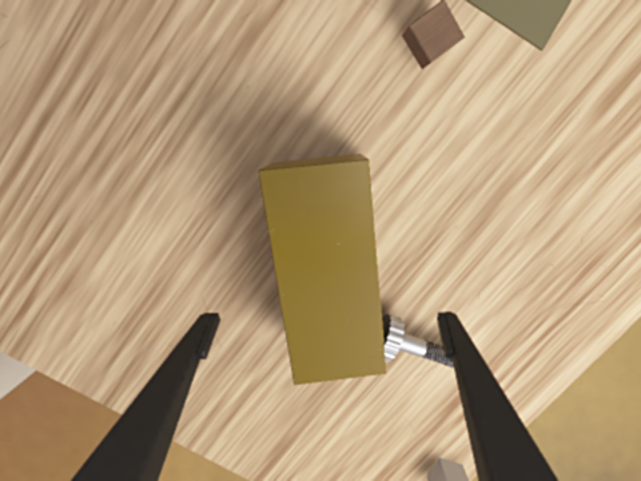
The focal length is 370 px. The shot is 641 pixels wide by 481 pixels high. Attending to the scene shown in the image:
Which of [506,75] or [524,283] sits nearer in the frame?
[506,75]

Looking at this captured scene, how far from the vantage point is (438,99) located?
21.0cm

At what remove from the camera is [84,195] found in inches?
9.13

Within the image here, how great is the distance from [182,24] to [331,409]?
10.20 inches

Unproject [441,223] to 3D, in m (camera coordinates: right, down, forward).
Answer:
(0.078, -0.011, 0.230)

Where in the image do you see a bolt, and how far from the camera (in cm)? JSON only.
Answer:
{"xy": [409, 342], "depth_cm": 23.2}

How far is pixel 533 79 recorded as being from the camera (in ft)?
0.671

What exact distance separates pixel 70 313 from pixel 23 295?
0.092ft

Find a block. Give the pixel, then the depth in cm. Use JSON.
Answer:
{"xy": [326, 266], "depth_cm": 18.7}

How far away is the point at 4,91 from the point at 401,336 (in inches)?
10.18

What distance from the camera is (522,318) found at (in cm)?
24.7

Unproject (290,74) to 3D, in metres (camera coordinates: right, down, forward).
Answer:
(-0.016, -0.093, 0.209)

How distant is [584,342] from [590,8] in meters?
0.216

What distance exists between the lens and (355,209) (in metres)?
0.179

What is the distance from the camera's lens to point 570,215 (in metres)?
0.226

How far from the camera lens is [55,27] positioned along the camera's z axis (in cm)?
20.8

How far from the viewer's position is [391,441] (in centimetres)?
27.7

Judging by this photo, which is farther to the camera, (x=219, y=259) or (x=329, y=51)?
(x=219, y=259)
